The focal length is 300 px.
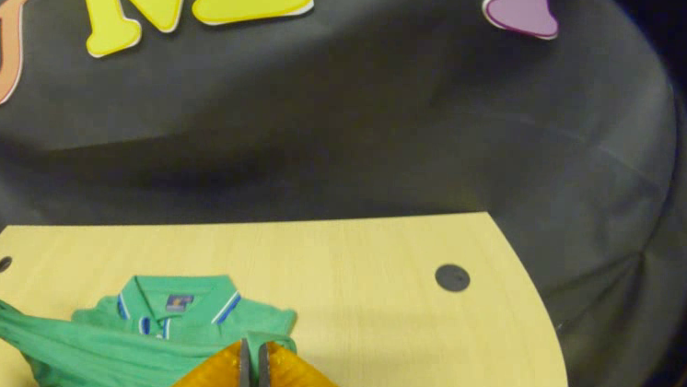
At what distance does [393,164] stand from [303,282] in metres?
0.238

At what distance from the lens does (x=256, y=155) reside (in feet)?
1.387

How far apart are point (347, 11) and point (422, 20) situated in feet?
0.309

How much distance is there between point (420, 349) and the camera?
299 mm

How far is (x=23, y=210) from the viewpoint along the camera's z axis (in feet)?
1.371

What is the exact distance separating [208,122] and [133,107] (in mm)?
125

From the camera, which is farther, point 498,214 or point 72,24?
point 498,214

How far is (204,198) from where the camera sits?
1.530ft

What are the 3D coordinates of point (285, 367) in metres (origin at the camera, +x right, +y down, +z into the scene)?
(-0.019, 0.084, 0.104)

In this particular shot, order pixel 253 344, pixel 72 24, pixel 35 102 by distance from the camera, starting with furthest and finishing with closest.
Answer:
pixel 35 102 → pixel 72 24 → pixel 253 344

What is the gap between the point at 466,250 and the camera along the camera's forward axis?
0.448 m

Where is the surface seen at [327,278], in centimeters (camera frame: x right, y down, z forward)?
(-1.8, 13.0, 38.4)

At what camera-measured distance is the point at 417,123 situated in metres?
0.408

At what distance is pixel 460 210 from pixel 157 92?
54.7cm

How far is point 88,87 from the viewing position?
0.988 ft

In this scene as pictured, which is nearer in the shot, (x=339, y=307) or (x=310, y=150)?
(x=339, y=307)

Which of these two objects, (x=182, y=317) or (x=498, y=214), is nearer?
(x=182, y=317)

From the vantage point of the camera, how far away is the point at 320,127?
0.403m

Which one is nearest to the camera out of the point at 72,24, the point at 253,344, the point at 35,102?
the point at 253,344

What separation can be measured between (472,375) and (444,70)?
16.81 inches

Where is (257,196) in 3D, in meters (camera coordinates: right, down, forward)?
(-0.142, 0.005, 0.474)

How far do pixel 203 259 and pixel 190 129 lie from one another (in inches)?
8.82

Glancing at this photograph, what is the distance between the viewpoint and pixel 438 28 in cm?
30.8
